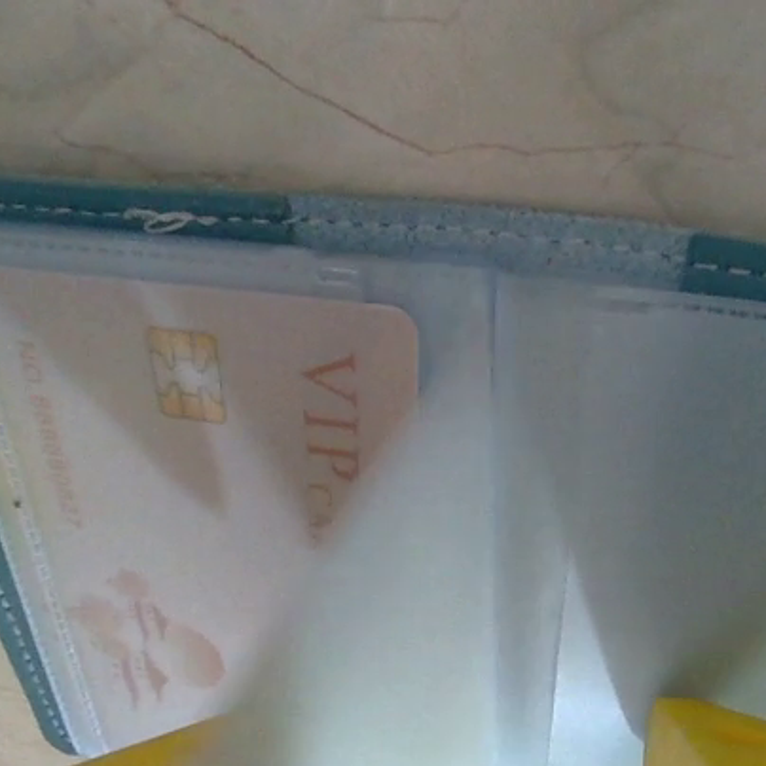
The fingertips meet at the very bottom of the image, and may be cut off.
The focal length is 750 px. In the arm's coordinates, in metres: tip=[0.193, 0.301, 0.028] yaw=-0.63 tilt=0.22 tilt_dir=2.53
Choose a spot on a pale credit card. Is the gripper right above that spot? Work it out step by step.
Pale credit card: pixel (186, 493)
Spot straight below the gripper: (494, 661)
Gap right in the picture ≈ -0.043 m
Gap up in the picture ≈ 0.023 m
Picture right, in the arm's axes = (cos(yaw), sin(yaw)) = (cos(-0.63), sin(-0.63)) = (0.808, -0.589)
Picture up, in the arm's axes = (-sin(yaw), cos(yaw)) = (0.589, 0.808)
Move = gap right × picture right + gap up × picture up = -0.043 × (0.808, -0.589) + 0.023 × (0.589, 0.808) = (-0.021, 0.044) m
New position = tip + move = (0.193, 0.301) + (-0.021, 0.044) = (0.172, 0.345) m
Length of the move = √((-0.021)² + 0.044²) = 0.049 m
Lined up (within 0.02 m)? 0.049 ≥ 0.02, so no
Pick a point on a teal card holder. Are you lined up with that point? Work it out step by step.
Teal card holder: pixel (490, 237)
Spot straight below the gripper: (494, 661)
Gap right in the picture ≈ -0.001 m
Gap up in the picture ≈ 0.059 m
Picture right, in the arm's axes = (cos(yaw), sin(yaw)) = (cos(-0.63), sin(-0.63)) = (0.808, -0.589)
Picture up, in the arm's axes = (-sin(yaw), cos(yaw)) = (0.589, 0.808)
Move = gap right × picture right + gap up × picture up = -0.001 × (0.808, -0.589) + 0.059 × (0.589, 0.808) = (0.034, 0.048) m
New position = tip + move = (0.193, 0.301) + (0.034, 0.048) = (0.227, 0.349) m
Length of the move = √(0.034² + 0.048²) = 0.059 m
Lined up (within 0.02 m)? 0.059 ≥ 0.02, so no
